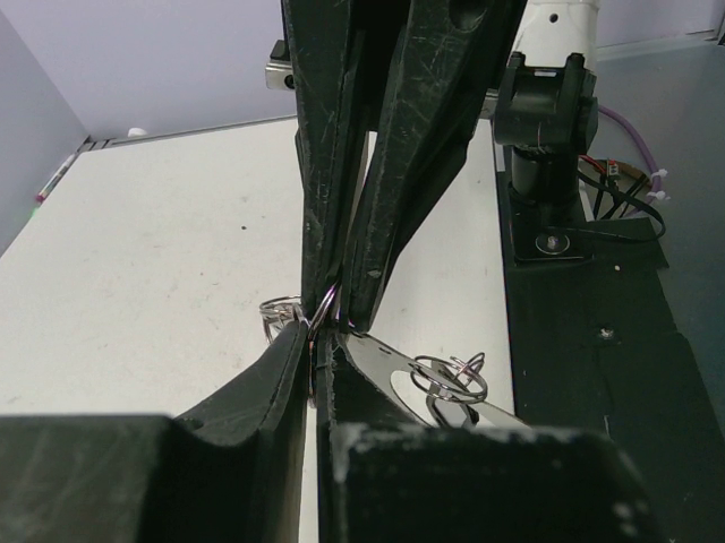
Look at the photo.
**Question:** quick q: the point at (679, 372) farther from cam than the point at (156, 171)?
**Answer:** No

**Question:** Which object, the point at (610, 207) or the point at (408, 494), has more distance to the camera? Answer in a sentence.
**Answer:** The point at (610, 207) sits farther back.

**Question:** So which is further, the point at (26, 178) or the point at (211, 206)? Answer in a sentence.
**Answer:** The farther one is the point at (26, 178).

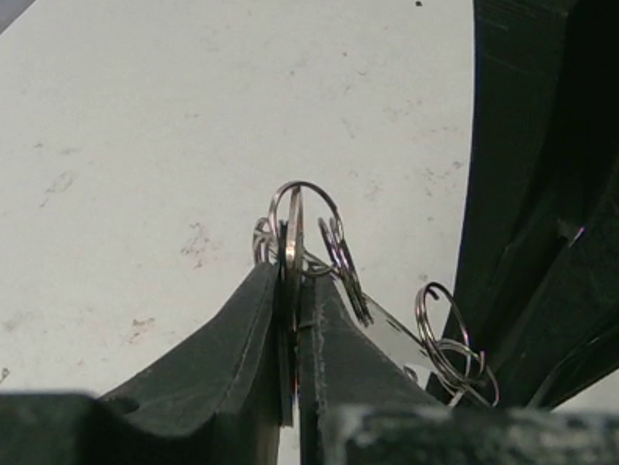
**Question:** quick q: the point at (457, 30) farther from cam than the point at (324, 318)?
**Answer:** Yes

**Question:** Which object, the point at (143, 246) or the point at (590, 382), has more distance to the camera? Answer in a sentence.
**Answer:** The point at (143, 246) sits farther back.

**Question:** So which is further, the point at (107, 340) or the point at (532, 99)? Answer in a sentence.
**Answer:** The farther one is the point at (107, 340).

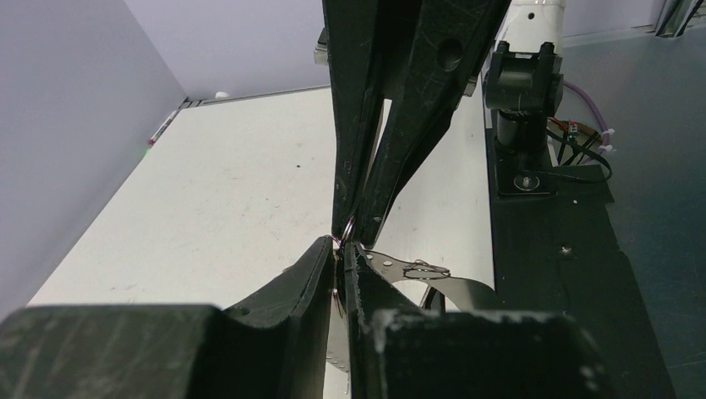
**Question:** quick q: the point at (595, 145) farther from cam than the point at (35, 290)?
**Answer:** No

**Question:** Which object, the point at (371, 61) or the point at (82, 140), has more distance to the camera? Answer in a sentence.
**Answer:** The point at (82, 140) sits farther back.

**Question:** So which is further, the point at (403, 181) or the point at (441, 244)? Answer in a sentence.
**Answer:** The farther one is the point at (441, 244).

